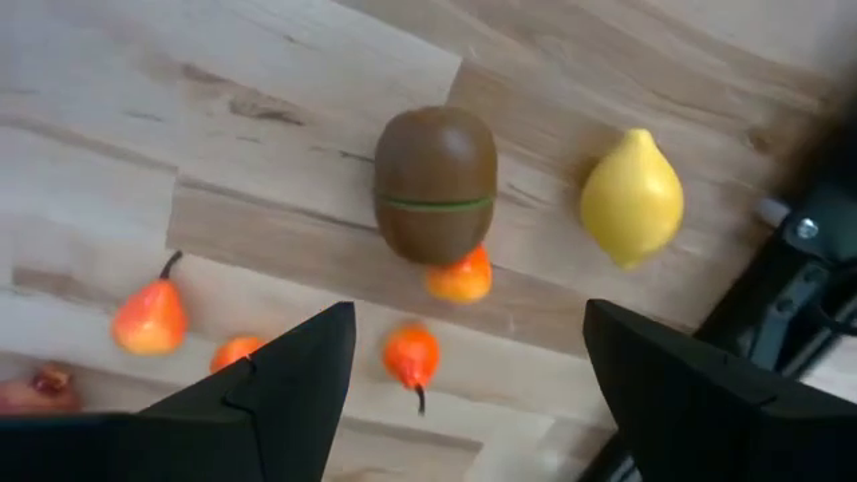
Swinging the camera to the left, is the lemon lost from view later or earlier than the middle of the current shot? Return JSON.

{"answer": "earlier"}

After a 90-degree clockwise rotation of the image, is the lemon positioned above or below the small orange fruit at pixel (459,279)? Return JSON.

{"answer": "below"}

